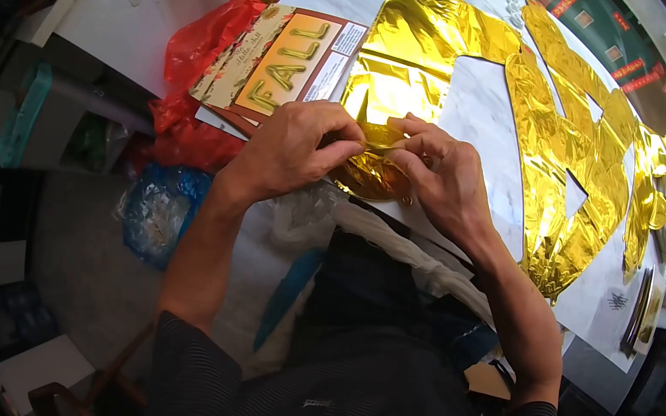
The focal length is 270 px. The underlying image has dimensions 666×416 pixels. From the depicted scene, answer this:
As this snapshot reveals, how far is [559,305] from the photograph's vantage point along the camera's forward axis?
288mm

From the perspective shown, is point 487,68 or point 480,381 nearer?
point 487,68

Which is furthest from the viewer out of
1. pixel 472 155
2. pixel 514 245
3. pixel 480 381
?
pixel 480 381

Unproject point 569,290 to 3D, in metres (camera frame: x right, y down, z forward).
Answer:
(0.390, 0.123, 0.288)

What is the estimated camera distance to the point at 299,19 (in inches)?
12.18

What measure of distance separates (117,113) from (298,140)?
0.814m

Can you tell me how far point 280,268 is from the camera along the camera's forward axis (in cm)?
93.3

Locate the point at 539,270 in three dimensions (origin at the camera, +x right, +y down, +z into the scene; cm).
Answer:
(30.3, 8.3, 29.2)

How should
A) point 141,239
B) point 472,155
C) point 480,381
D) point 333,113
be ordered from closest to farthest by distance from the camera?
point 472,155 < point 333,113 < point 480,381 < point 141,239

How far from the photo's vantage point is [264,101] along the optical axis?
12.00 inches

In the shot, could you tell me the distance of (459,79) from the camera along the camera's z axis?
307mm

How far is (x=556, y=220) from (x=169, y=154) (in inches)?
36.68

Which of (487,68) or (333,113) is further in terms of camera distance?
(487,68)

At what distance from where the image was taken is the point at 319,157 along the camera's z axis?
24.2cm

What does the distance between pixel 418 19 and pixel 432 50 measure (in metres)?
0.067

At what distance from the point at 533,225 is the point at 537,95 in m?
0.211

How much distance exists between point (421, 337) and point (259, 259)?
2.179ft

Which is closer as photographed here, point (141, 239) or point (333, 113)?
point (333, 113)

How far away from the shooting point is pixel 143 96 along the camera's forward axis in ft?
2.312

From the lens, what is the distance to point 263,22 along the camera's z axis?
12.29 inches

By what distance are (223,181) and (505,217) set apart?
1.109 ft

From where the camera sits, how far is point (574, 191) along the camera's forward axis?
0.292m

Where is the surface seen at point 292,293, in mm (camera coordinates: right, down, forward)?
(-98, 205, 613)
